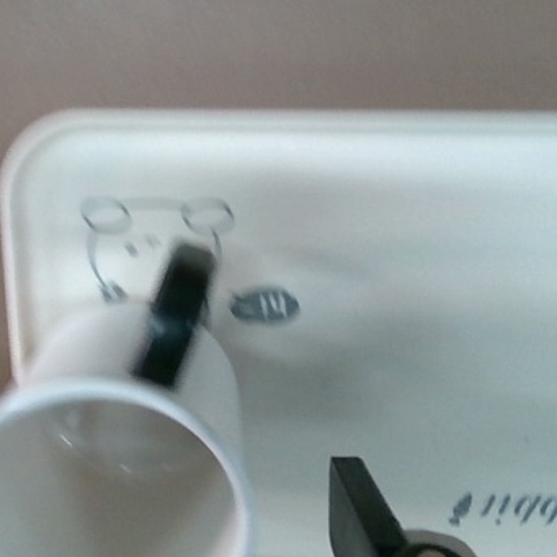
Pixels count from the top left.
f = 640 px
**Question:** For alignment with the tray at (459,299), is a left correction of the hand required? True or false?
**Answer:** false

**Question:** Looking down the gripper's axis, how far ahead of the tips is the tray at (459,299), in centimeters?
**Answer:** 9.7

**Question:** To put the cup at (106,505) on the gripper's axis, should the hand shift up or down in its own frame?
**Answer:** down

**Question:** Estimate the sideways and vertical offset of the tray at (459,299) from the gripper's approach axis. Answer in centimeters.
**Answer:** 12.2 to the right and 2.7 up

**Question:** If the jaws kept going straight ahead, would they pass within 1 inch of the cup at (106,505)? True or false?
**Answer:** false

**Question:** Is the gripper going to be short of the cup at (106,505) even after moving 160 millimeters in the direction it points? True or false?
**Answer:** false

